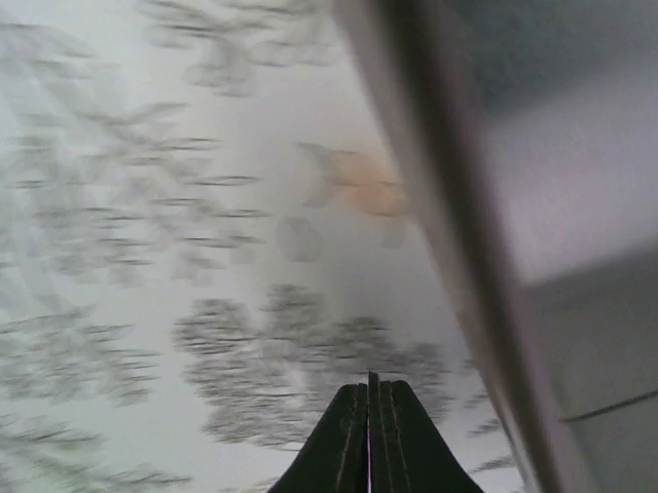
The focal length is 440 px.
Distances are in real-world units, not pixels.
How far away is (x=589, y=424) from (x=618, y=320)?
36 millimetres

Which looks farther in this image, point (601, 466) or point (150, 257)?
point (601, 466)

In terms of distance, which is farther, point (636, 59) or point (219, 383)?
point (219, 383)

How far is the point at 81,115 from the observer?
0.071 m

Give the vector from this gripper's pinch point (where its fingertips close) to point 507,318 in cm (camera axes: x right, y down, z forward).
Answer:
(2.9, -1.8, 0.2)

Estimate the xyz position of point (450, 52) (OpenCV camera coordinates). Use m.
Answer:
(0.019, -0.030, 0.066)

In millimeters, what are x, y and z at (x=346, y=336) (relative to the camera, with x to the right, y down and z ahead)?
(4, 19, 95)

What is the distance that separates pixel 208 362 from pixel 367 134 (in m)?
0.061

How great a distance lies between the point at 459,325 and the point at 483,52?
5.6cm

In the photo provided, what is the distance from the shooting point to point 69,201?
0.256 feet

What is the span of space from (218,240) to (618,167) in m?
0.075

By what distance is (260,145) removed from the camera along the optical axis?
0.073m

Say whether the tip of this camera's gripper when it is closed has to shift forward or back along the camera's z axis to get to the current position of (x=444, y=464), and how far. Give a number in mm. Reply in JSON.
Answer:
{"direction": "back", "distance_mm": 36}

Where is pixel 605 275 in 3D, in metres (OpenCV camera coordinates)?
(0.060, 0.006, 0.090)

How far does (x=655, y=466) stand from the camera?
121mm

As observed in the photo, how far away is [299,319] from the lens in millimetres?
93

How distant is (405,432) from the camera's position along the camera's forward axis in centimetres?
6.7

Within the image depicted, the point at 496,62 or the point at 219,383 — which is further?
the point at 219,383

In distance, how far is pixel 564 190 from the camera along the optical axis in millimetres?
79

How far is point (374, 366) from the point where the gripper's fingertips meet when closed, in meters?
0.009

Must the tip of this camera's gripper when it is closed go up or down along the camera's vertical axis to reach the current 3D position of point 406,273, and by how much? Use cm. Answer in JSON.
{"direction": "up", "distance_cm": 2.9}

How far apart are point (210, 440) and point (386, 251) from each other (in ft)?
0.227

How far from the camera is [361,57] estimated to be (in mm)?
66

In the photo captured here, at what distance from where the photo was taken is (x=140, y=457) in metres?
0.116

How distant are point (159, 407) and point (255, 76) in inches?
3.11
